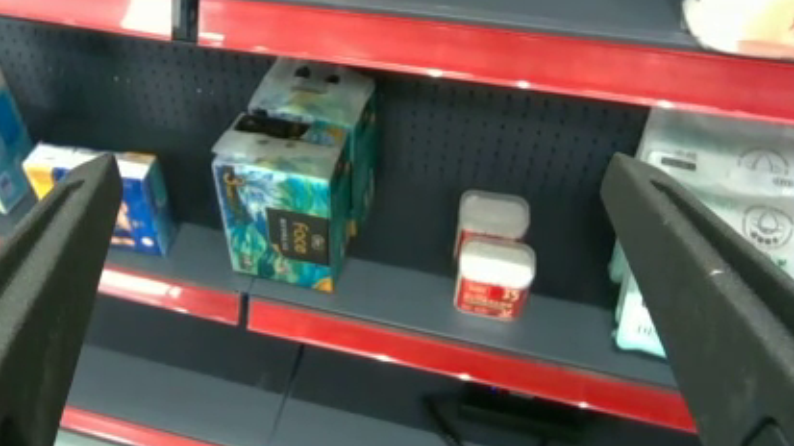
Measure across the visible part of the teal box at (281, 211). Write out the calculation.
True span ~ 19.3 cm
Edges: (281, 120), (281, 279)
Span in the image = 279 - 120 = 159 px
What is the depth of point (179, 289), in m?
0.771
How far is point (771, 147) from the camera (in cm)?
72.1
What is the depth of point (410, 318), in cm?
73.1
